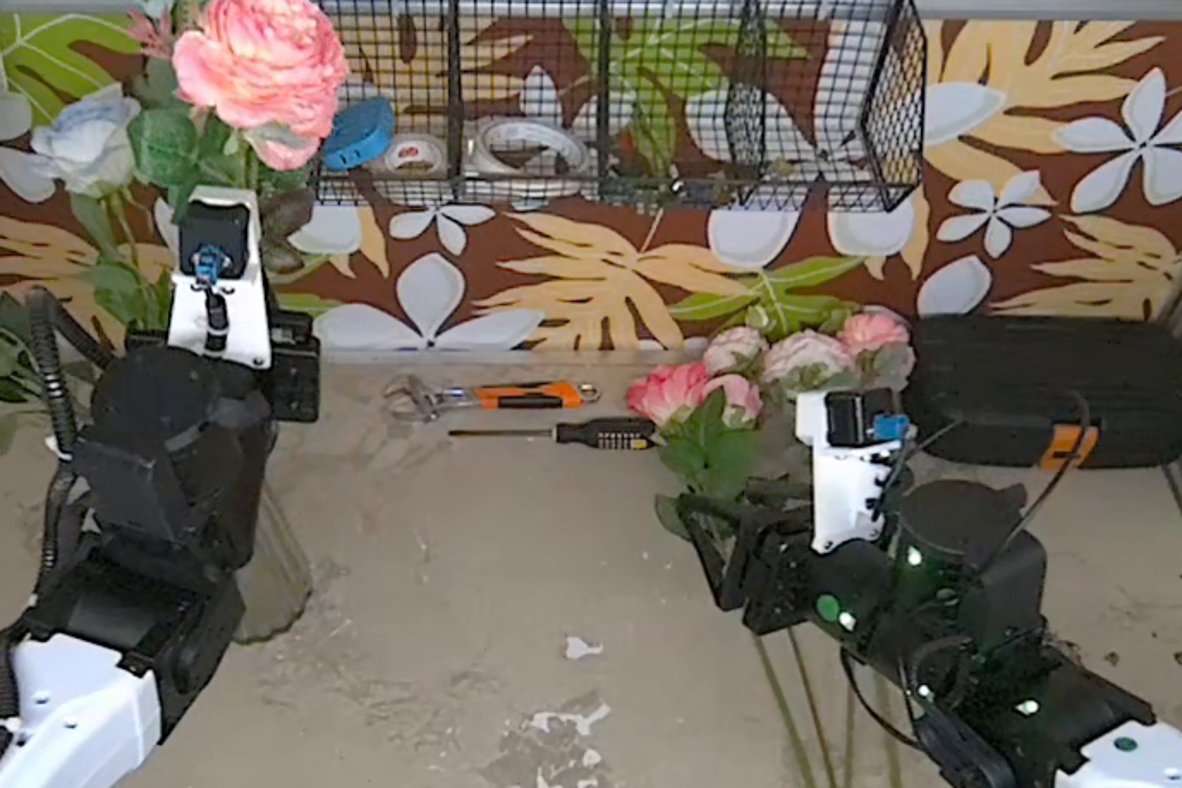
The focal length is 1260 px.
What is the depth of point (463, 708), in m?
0.996
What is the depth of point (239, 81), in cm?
56.5
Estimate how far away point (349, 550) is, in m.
1.099
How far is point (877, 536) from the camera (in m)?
0.751
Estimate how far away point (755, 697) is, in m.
1.004
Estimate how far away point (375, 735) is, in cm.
98.3
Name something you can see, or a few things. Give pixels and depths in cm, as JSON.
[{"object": "single pink rose stem", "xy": [736, 356], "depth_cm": 117.4}, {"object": "orange black adjustable wrench", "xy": [416, 397], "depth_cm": 118.2}, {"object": "black zip case", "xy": [959, 375], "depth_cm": 114.2}, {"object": "black yellow screwdriver", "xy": [636, 433], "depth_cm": 114.3}]
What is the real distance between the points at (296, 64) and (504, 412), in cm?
66.0
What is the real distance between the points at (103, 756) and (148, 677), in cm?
3.8
